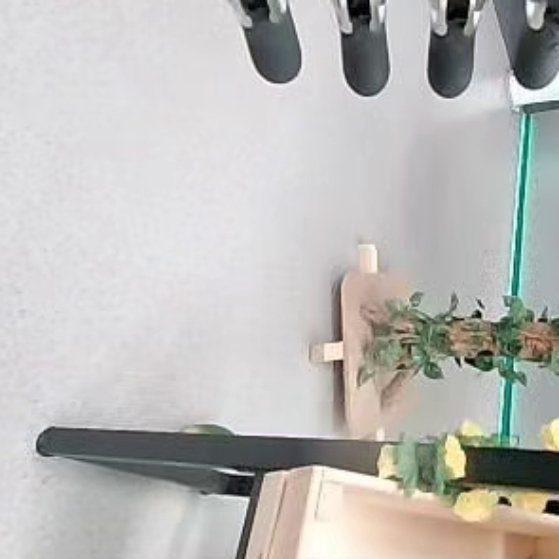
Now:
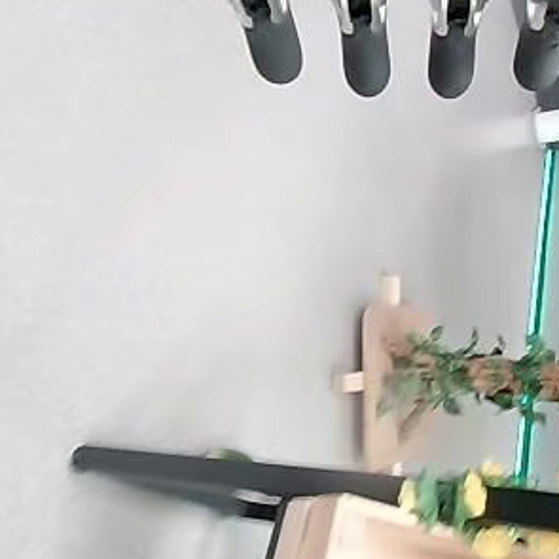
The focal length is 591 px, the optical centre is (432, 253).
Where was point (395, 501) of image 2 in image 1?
[373, 468]
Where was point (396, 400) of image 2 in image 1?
[377, 367]
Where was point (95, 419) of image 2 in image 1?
[61, 400]
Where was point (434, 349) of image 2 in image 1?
[414, 315]
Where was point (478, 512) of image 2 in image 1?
[459, 474]
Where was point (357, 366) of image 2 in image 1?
[336, 335]
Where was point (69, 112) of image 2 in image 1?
[10, 78]
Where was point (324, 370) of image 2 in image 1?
[303, 340]
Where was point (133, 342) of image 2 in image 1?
[97, 319]
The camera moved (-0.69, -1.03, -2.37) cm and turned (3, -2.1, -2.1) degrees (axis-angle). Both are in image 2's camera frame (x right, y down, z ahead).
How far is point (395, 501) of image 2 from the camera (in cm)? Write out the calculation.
In image 1: (373, 468)
Lens distortion: small
With the camera's turn undone = (373, 468) rotated by (-3, 2.1, 2.1) degrees = (385, 501)
Parallax in x = 385 - 395 = -10 px
Pixels from centre = 385 - 432 = -47 px
Depth = (focal length * move right - pixels from centre * move ahead) / parallax = (591 * (-0.69) - (-47) * (-2.37)) / (-10) = (-407.79 - 111.39) / (-10) = -519.18 / (-10) = 51.9 cm
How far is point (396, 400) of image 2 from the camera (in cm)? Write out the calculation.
In image 1: (377, 367)
Lens distortion: small
With the camera's turn undone = (377, 367) rotated by (-3, 2.1, 2.1) degrees = (394, 397)
Parallax in y = 397 - 400 = -3 px, too small to triangulate
Depth by eye ≈ 133.2 cm
